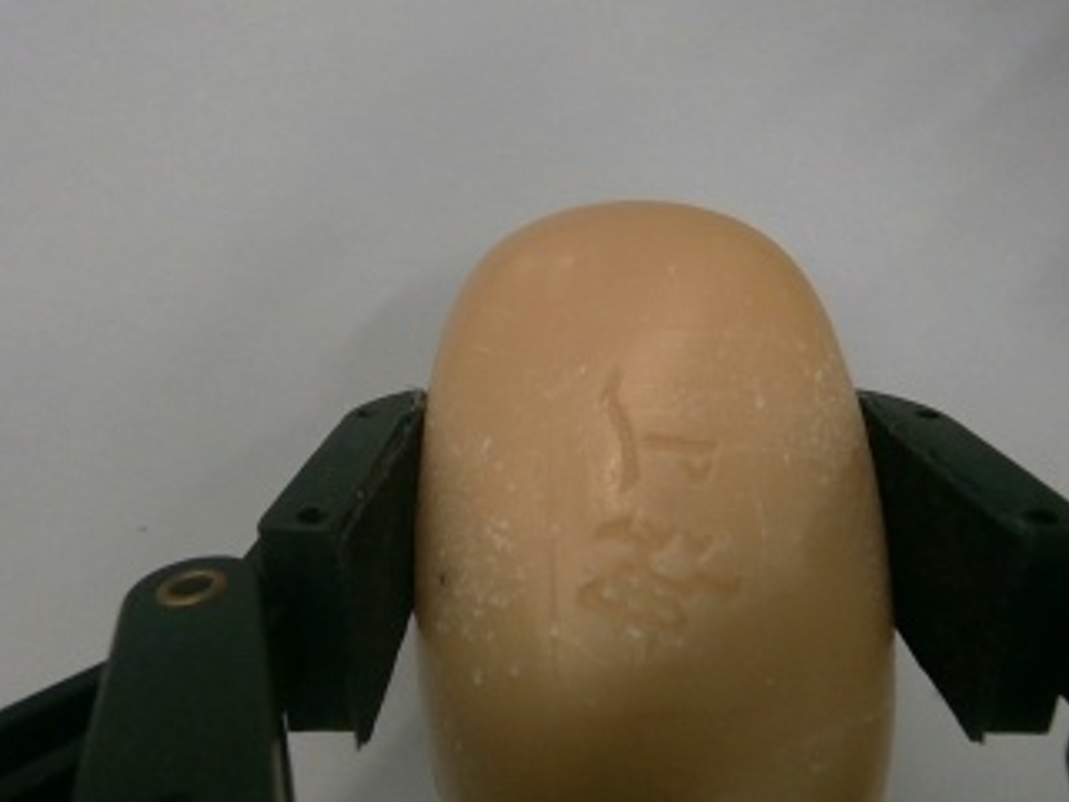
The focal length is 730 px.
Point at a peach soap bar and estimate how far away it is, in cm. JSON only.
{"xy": [653, 576], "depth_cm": 7.0}
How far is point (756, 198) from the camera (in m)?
0.159
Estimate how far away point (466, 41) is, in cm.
17.5
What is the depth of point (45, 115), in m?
0.168
